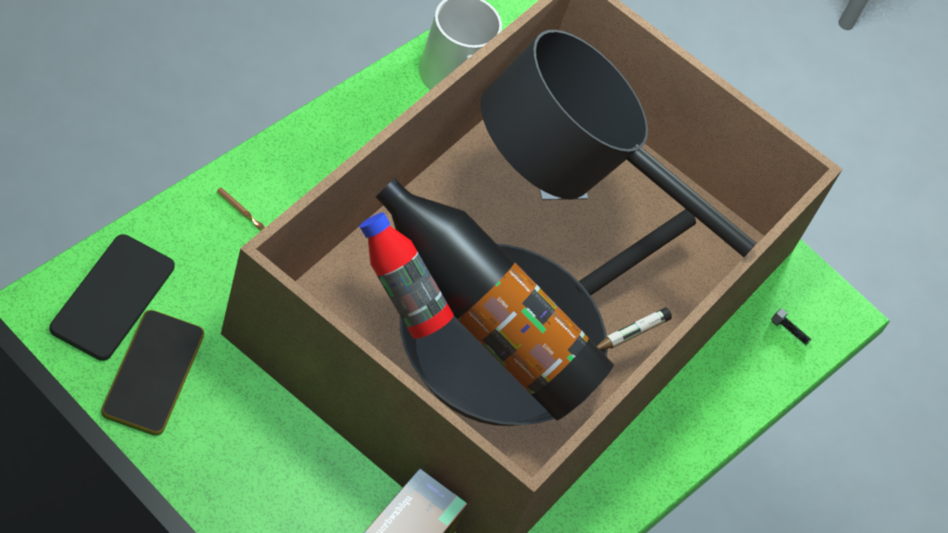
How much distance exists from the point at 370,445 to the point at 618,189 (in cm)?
50.6

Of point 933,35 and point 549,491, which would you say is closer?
point 549,491

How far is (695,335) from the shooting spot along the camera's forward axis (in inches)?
92.71

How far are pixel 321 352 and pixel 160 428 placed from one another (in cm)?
19.4

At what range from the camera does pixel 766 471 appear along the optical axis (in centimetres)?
320.4

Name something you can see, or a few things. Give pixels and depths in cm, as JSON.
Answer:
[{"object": "bottle", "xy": [405, 277], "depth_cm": 222.0}, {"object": "pot", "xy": [567, 145], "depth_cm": 230.8}]

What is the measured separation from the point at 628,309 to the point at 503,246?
171mm

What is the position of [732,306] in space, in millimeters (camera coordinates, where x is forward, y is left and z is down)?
(2460, -301, 47)

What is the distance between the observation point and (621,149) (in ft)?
7.629

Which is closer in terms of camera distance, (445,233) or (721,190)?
(445,233)

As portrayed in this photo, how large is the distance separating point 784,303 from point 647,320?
0.228m

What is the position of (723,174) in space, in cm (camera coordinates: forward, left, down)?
(257.0, -30.3, -11.2)

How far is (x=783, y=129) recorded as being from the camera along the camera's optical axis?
246.6 centimetres

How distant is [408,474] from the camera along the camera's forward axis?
226.1 cm

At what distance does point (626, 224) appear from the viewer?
8.371 ft

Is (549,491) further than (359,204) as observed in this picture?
No

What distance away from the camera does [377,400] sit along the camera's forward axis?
7.252 feet

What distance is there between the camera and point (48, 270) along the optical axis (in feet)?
7.679
